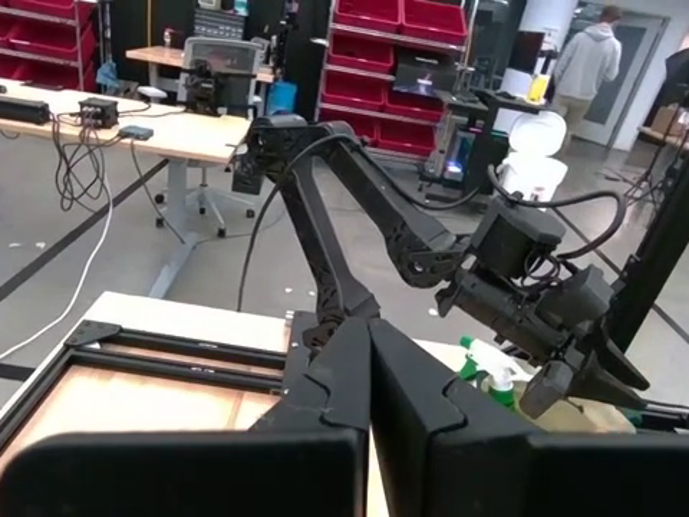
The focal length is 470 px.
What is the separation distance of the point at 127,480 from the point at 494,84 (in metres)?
4.525

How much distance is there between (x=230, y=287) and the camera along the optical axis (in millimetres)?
2409

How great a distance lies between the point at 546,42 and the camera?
349.6 cm

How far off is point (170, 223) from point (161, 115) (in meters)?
0.660

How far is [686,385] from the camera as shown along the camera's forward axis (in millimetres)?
2409

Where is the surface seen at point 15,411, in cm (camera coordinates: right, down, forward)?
(-40.1, 18.6, 54.2)

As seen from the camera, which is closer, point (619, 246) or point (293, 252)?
point (293, 252)

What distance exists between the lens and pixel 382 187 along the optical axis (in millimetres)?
545

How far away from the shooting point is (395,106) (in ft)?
13.522

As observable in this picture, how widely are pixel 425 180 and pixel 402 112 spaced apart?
0.647m

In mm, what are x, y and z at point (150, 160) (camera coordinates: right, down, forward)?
(-1559, -788, 3654)

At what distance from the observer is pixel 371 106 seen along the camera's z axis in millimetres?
4114

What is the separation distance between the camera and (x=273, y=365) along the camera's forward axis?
701 mm

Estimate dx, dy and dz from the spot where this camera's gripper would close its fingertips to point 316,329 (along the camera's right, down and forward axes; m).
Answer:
(-0.044, 0.076, 0.516)

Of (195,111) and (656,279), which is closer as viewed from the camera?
(656,279)

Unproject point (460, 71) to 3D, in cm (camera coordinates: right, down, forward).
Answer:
(96.3, -157.0, 393.5)

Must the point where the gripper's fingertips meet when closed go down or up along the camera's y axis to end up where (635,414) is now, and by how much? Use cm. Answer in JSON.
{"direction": "down", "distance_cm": 16.0}

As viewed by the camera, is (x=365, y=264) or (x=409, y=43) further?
(x=409, y=43)

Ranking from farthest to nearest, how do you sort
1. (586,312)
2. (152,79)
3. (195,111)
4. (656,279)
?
(152,79) → (195,111) → (656,279) → (586,312)

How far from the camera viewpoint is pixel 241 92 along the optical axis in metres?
2.716

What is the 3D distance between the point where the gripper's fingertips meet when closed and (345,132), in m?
0.481

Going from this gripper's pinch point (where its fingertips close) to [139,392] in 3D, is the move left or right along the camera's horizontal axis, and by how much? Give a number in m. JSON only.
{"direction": "left", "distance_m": 0.285}

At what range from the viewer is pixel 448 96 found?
3.809 meters

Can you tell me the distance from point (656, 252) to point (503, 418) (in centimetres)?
60.3

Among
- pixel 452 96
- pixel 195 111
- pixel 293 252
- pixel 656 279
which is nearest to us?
pixel 656 279

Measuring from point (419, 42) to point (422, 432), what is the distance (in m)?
4.358

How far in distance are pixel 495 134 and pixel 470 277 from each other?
12.001 feet
